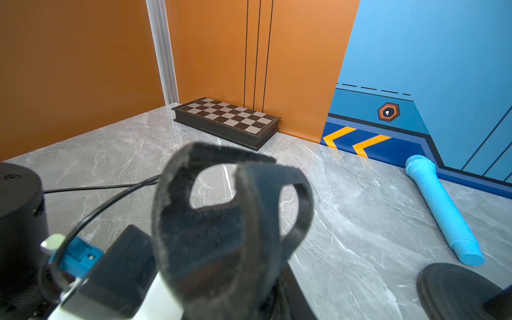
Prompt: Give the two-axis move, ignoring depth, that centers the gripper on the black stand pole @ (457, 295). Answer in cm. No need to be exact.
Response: 24 cm to the right and 14 cm down, then it's aligned.

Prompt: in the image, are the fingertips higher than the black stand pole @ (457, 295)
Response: Yes.

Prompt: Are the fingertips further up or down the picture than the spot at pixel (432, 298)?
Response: In the picture, the fingertips appear further up.

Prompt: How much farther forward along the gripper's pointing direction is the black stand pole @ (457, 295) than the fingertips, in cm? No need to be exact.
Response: Close to 6 cm.

